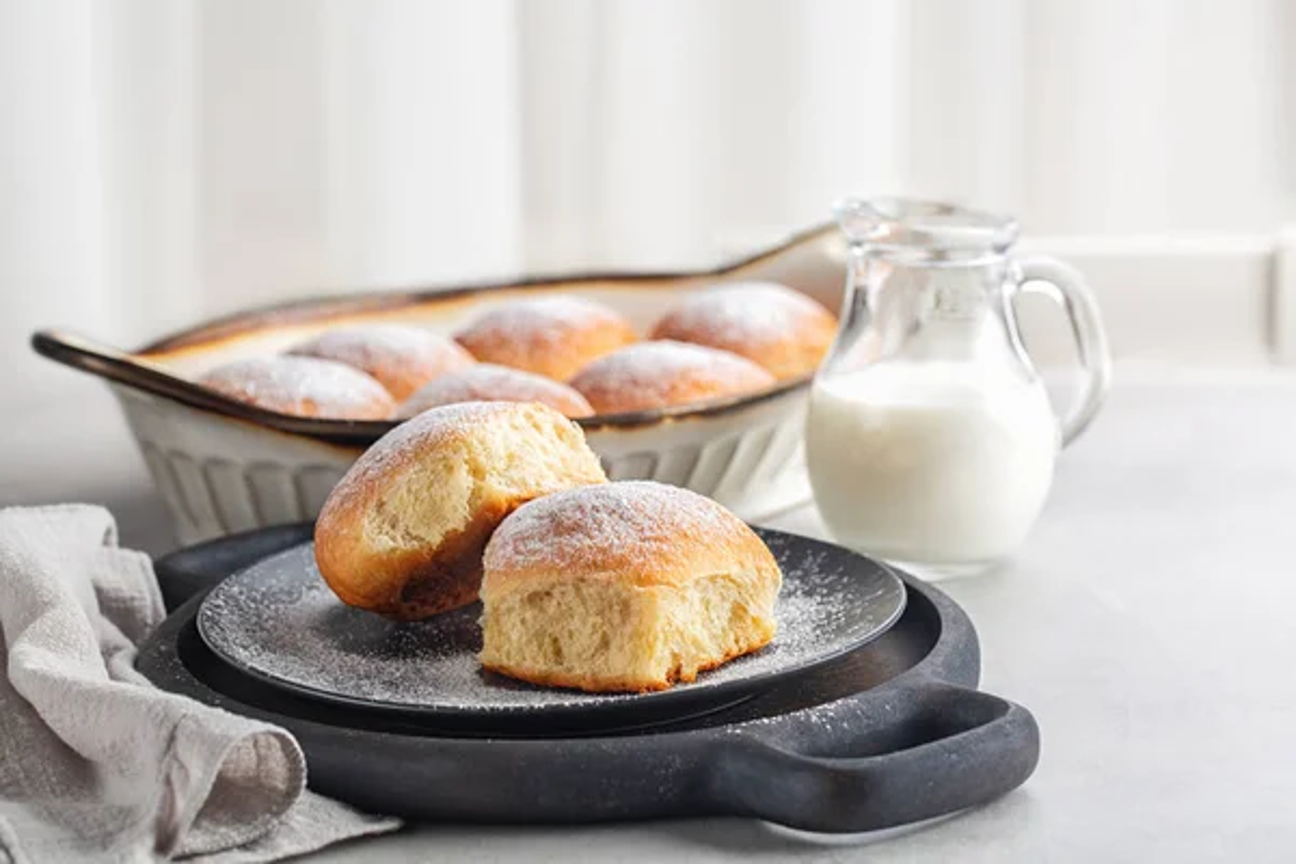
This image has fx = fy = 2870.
What is the longest dimension of the baked bun @ (441, 502) (centimeters)?
9.0 centimetres
Estimate the glass milk pitcher's real width, not how big it looks in the image. Give it in centimeters.
10.4 centimetres
Distance of the black round serving board @ (662, 765) from the lens (centimeters)?
78.2 centimetres
